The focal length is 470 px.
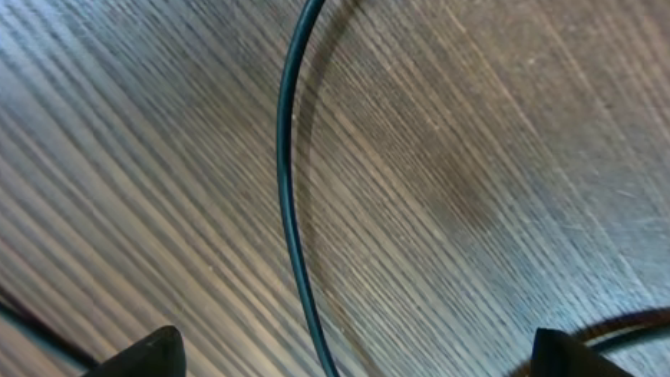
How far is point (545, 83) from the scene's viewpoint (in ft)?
0.33

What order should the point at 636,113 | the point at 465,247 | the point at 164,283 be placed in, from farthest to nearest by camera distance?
the point at 164,283 > the point at 465,247 > the point at 636,113

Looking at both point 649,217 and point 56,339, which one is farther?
point 56,339

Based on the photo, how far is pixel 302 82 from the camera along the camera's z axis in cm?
11.3

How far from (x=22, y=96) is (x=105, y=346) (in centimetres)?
8.3

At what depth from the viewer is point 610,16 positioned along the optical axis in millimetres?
94

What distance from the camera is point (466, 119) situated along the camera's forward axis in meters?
0.11

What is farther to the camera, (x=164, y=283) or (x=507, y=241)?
(x=164, y=283)

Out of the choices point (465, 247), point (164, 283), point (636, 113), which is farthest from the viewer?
point (164, 283)

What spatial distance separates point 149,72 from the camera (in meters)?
0.12

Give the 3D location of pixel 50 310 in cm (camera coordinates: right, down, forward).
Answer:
(-9.3, 4.0, 15.8)

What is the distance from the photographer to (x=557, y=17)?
0.10 meters

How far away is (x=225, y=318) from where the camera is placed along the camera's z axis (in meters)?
0.14

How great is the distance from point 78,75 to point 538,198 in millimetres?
122

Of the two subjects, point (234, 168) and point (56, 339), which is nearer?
point (234, 168)

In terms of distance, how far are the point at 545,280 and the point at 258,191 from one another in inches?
3.14

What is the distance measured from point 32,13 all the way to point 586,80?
0.13 meters

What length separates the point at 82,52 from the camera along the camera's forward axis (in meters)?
0.12

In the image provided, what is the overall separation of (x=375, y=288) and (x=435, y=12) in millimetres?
74

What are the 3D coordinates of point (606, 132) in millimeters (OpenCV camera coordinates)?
(63, -13, 103)

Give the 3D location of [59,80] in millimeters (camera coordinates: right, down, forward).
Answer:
(-72, -28, 125)

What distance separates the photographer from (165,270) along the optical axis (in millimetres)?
142
